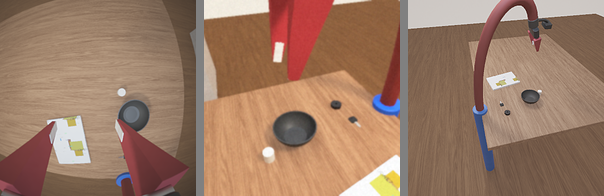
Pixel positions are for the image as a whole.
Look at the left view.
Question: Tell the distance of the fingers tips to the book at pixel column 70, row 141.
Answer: It's 35.2cm.

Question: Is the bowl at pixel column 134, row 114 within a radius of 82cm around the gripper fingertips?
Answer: Yes

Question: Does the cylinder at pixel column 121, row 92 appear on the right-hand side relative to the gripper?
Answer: Yes

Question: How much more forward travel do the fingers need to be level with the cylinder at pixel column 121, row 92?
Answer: 25.7cm.

